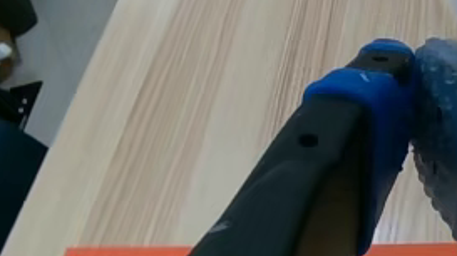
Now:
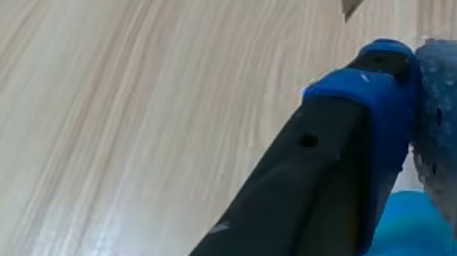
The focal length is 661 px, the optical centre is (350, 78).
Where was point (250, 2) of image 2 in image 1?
out of view
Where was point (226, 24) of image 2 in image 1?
out of view
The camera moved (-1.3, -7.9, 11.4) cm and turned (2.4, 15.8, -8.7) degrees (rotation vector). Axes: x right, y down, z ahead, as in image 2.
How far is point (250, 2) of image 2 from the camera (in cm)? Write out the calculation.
Match in image 1: out of view, so can't triangulate
Estimated depth ≈ 43.6 cm
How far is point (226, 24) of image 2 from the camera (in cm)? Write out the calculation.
Match in image 1: out of view, so can't triangulate
Estimated depth ≈ 42.2 cm
